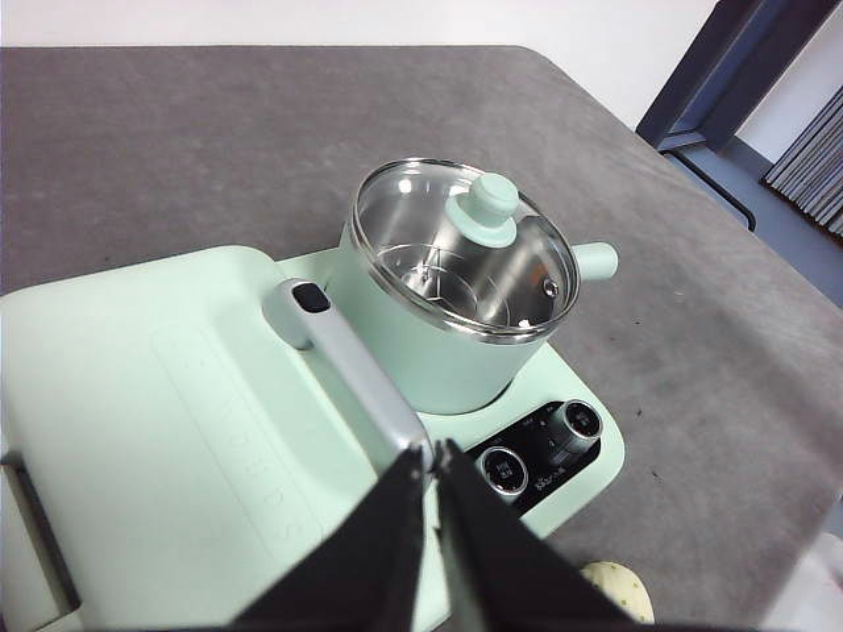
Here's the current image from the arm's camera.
Q: Can you confirm the jaws are lined up with the lid to within 5.1cm? Reply YES or NO.
A: YES
Q: Project the fingertip-to-lid vector onto the approach axis: how long is it? Use cm. Tell me briefly.
A: 28.0cm ahead.
Q: Gripper needs to face the knob at column 502, row 466. What's the shift across and up/down? Use cm. Tell me briefly.
A: Jog 4.2cm right and 14.1cm down.
Q: Tell me how much farther the gripper must advance to line up with the knob at column 502, row 466. Use cm. Tell me briefly.
A: Something like 20.3cm.
